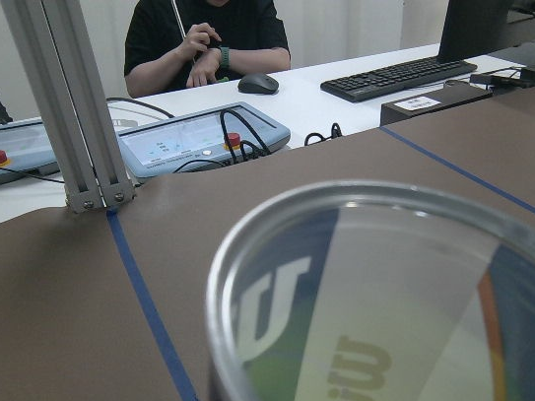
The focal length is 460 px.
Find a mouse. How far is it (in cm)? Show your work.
Pixel: (258, 85)
Opposite edges: (239, 82), (278, 85)
Size in pixels = √((278 − 239)² + (85 − 82)²) = 39 px
Physical size ≈ 10.1 cm
Distance = focal length × physical size / size in pixels = 460 × 10.1 / 39 = 119.1 cm
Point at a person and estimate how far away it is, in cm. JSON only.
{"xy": [206, 38], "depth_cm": 133.7}
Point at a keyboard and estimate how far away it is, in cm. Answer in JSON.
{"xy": [404, 76], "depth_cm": 119.5}
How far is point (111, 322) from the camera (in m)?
0.37
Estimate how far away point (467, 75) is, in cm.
121.8
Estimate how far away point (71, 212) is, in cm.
50.4
